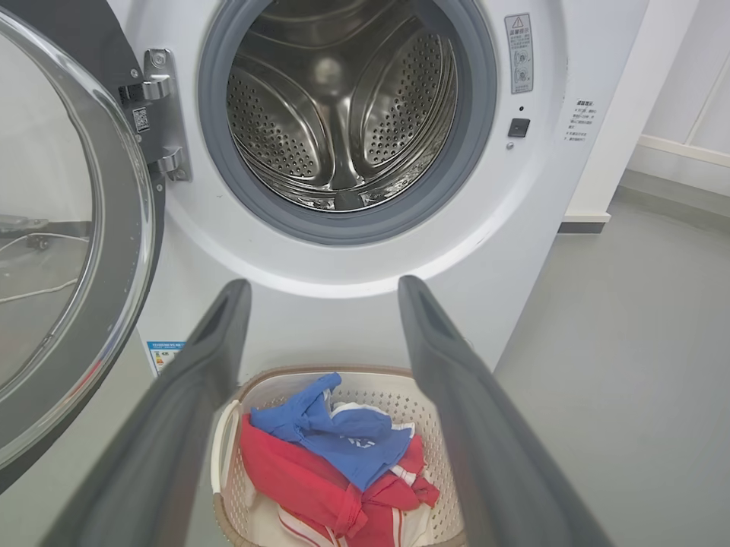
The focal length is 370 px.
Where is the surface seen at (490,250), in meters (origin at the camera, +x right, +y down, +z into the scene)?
(0.175, -0.033, 0.540)

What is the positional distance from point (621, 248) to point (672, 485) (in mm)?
821

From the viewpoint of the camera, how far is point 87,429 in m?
0.587

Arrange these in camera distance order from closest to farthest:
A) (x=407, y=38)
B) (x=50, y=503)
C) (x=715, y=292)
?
(x=50, y=503)
(x=407, y=38)
(x=715, y=292)

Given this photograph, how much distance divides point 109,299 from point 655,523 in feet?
2.597

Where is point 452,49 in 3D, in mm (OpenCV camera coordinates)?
(97, -251, 414)

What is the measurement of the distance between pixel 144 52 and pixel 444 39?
1.094 ft

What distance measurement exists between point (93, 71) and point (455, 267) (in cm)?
46.7

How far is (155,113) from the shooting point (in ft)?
1.197

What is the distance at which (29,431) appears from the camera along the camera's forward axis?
0.809ft

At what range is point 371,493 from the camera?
460mm

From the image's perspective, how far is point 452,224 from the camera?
1.731 ft

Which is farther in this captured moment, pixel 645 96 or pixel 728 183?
pixel 728 183

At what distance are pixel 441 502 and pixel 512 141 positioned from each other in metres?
0.467

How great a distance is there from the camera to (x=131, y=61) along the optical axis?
321 mm

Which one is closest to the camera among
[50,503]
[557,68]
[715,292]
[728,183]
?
[557,68]

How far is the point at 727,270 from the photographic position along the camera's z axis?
1178 millimetres

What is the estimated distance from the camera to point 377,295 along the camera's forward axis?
0.560 m

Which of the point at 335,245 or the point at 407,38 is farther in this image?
the point at 407,38

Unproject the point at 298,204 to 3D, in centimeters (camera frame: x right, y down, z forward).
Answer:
(-9.4, -9.6, 51.4)

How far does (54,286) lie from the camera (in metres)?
0.293

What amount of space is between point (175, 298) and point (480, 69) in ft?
1.602

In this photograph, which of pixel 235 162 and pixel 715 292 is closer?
pixel 235 162
